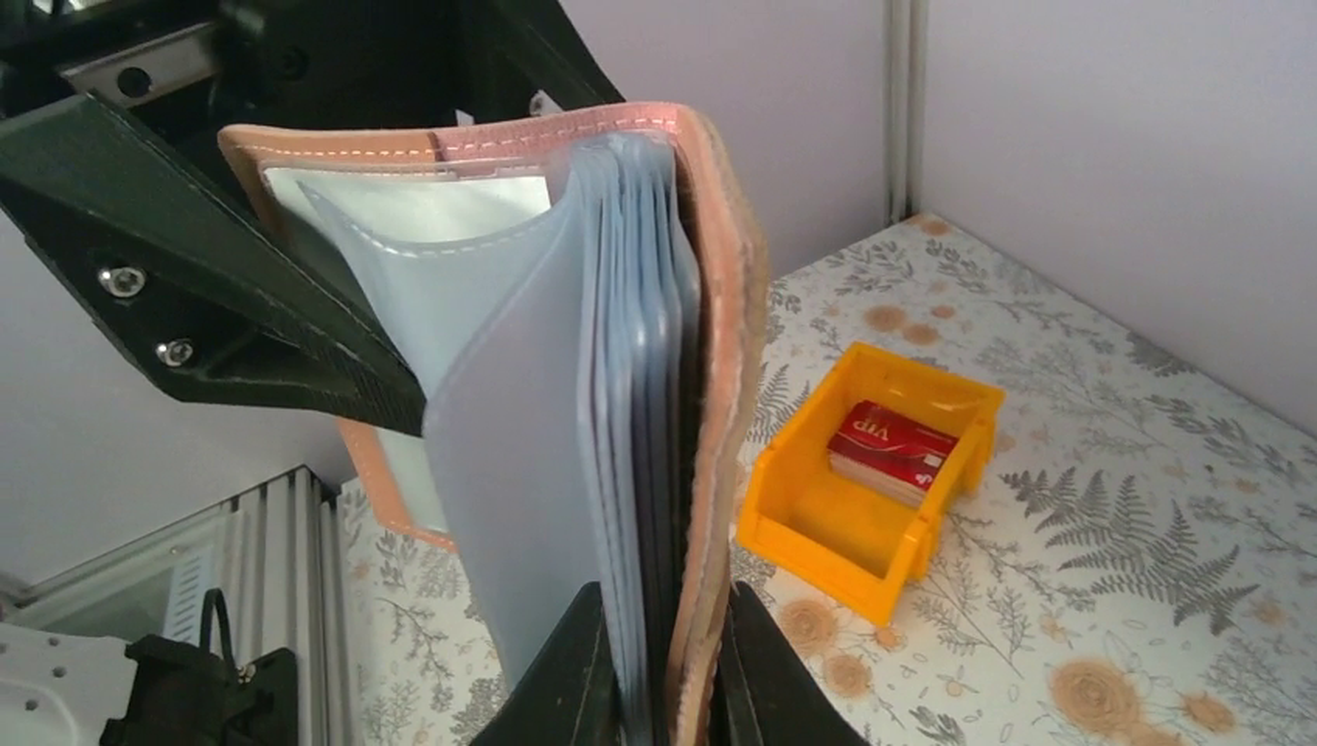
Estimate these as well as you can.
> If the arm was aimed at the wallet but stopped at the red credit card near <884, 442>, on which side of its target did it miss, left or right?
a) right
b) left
a) right
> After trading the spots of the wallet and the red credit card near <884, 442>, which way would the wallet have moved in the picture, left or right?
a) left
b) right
b) right
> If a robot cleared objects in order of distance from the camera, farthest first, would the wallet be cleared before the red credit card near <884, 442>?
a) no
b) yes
a) no
